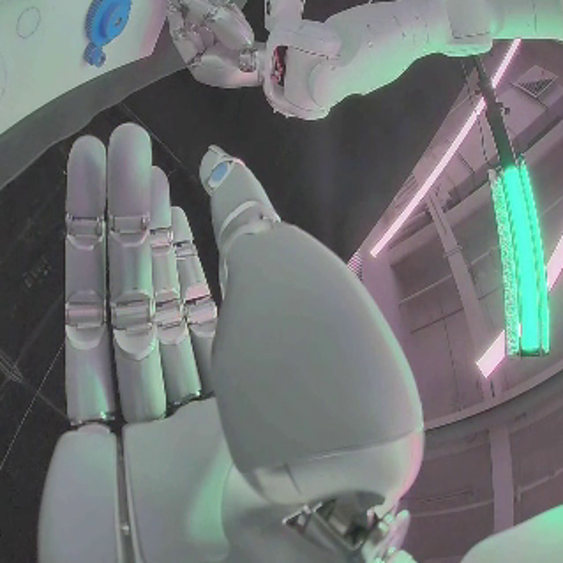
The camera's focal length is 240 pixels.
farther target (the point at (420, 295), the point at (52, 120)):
The point at (420, 295).
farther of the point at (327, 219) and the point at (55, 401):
The point at (327, 219).
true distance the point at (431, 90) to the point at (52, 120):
1532 mm.
